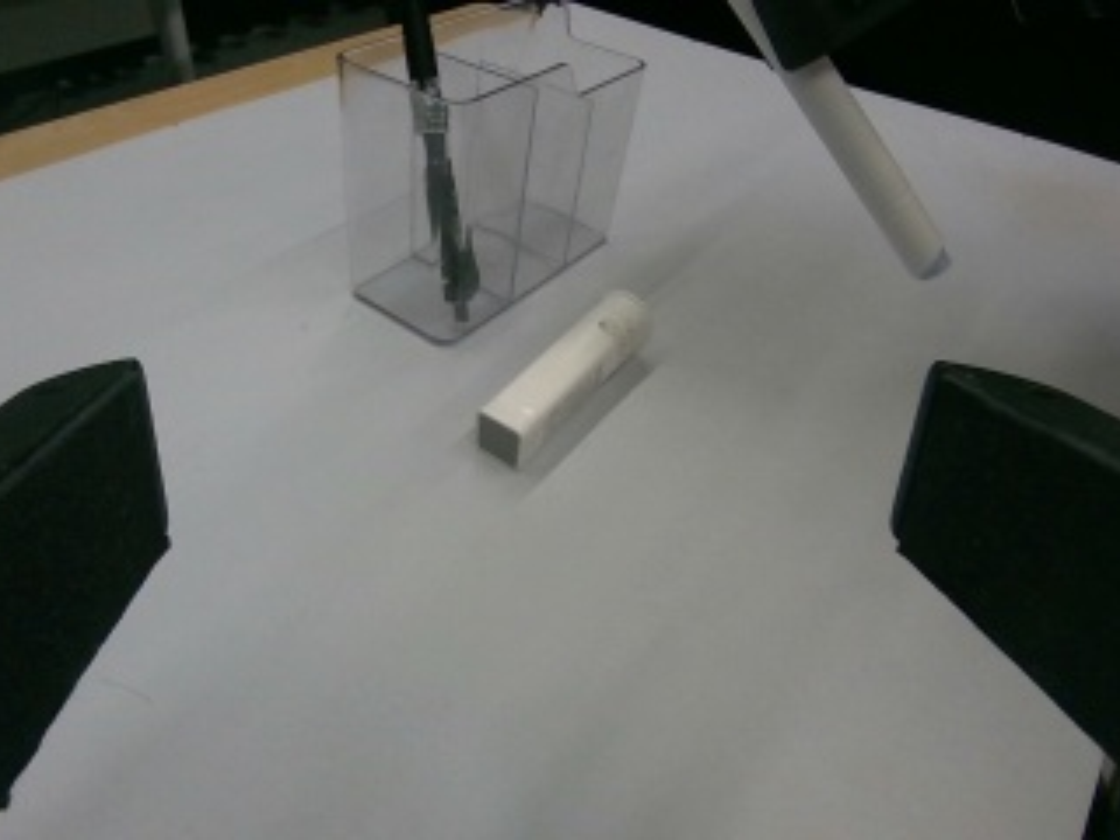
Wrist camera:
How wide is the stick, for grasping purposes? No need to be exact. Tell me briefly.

The real width of the stick is roughly 0.02 meters.

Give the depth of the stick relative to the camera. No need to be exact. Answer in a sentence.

From the look of it, the stick is 0.27 meters from the camera.

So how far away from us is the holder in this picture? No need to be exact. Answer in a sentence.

From where the picture was taken, the holder is about 0.27 meters away.

